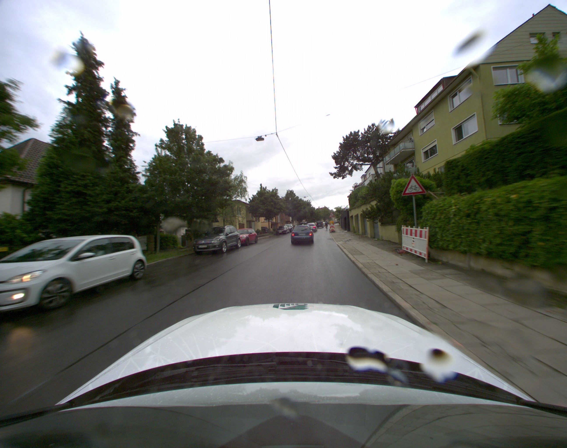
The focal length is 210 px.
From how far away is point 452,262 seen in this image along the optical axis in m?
6.08

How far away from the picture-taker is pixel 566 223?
333 centimetres

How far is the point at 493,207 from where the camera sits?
4.54 m

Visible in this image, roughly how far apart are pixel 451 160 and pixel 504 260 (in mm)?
3800

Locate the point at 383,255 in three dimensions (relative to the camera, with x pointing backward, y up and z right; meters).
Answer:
(-8.26, -1.25, 3.73)

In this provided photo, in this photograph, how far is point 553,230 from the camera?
3.48 metres

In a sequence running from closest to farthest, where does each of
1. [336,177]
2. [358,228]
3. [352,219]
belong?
[358,228], [352,219], [336,177]

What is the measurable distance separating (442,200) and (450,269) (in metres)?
2.22

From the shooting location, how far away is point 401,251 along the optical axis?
8488mm

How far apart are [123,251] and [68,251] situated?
1.32 m

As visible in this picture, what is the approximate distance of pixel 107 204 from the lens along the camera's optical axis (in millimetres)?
11755

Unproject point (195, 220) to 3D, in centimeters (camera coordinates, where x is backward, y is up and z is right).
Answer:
(-1712, 20, -747)

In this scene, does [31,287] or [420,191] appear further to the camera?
[420,191]

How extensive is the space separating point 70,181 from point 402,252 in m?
16.9

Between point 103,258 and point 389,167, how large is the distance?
41.9 ft

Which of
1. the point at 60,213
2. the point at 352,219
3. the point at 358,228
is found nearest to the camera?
the point at 60,213

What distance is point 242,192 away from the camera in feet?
98.3

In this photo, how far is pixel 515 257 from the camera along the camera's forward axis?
417 cm

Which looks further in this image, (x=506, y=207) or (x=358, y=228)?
(x=358, y=228)

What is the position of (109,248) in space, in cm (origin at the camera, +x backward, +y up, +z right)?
(-584, -71, -491)

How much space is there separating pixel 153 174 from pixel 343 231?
72.4 feet

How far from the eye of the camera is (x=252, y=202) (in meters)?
36.3

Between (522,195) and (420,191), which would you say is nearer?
(522,195)
